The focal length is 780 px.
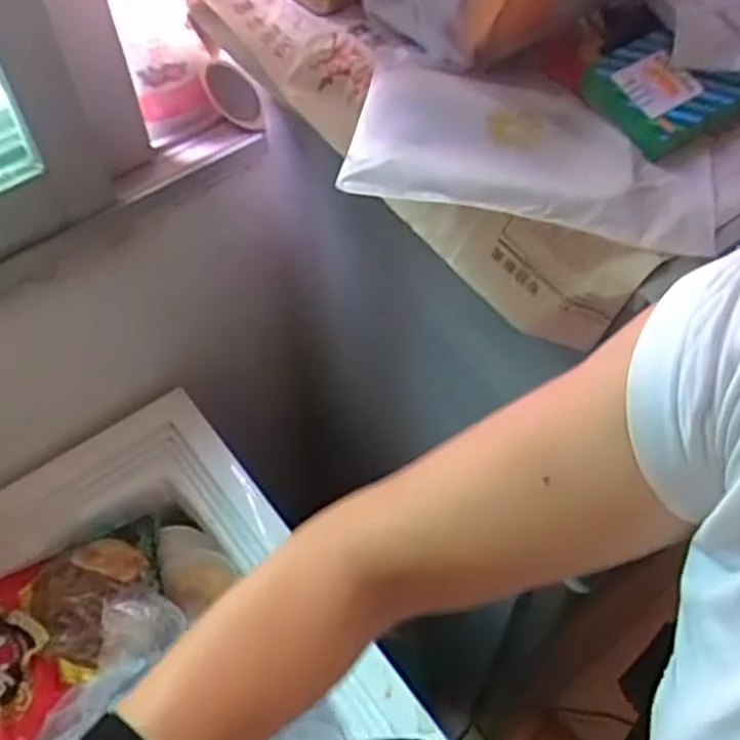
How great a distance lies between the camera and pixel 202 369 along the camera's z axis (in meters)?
0.980

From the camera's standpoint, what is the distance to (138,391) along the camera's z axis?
937mm

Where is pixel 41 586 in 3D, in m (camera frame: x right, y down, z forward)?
(-0.360, 0.238, 0.855)

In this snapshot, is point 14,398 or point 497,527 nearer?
point 497,527

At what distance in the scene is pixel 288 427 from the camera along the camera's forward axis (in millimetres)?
1065

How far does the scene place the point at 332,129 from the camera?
1.784ft

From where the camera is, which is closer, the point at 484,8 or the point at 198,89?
the point at 484,8

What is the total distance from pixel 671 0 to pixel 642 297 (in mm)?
201

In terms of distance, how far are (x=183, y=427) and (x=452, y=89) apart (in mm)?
583

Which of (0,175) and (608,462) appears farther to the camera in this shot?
(0,175)

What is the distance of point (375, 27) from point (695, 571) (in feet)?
1.351

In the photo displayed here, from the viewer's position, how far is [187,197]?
0.813 m

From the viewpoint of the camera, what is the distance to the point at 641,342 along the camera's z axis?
0.946ft

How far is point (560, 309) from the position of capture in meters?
0.454

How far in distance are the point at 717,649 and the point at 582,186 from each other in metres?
0.258

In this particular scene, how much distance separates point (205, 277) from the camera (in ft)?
2.968

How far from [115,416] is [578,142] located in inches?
26.37

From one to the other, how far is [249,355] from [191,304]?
120 mm

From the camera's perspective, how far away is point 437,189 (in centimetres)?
43.0

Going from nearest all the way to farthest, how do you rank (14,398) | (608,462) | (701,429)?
(701,429) < (608,462) < (14,398)

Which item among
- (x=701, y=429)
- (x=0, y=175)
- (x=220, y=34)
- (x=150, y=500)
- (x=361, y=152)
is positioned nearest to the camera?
(x=701, y=429)

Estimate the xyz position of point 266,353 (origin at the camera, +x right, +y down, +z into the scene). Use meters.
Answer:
(-0.134, -0.022, 1.015)

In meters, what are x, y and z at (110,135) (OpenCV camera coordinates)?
(-0.256, -0.231, 0.770)
